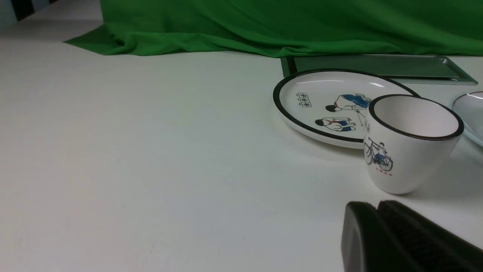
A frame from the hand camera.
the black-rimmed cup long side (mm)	94
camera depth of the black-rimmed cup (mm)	269
